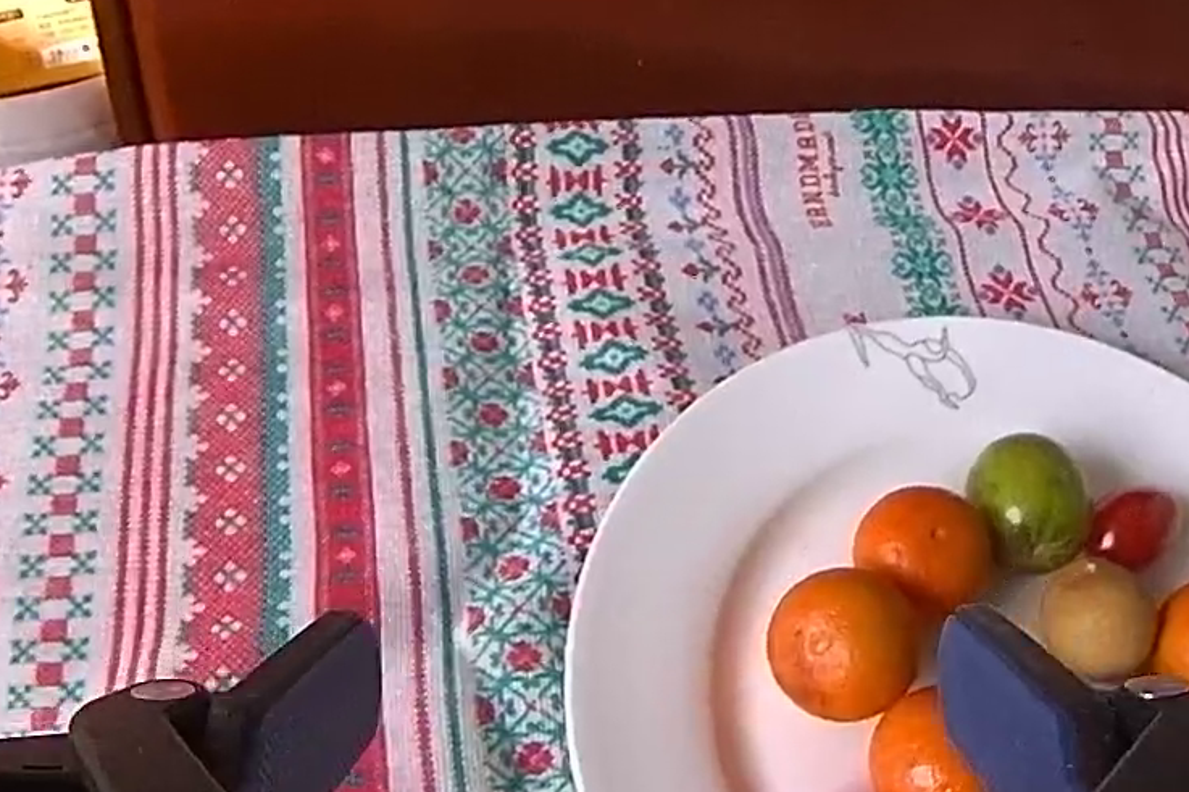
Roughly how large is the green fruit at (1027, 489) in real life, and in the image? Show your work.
Real size ≈ 3.3 cm
Endpoints: (1000, 437), (1066, 565)
Size in pixels = √((1066 − 1000)² + (565 − 437)²) = 144 px
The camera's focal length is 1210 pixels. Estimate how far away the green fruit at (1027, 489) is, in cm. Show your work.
Depth = focal length × real size / size in pixels = 1210 × 3.3 / 144 = 27.7 cm
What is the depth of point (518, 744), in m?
0.236
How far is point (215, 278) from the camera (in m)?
0.303
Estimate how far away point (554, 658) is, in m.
0.247
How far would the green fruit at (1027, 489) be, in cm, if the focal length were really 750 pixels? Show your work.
Depth = focal length × real size / size in pixels = 750 × 3.3 / 144 = 17.2 cm
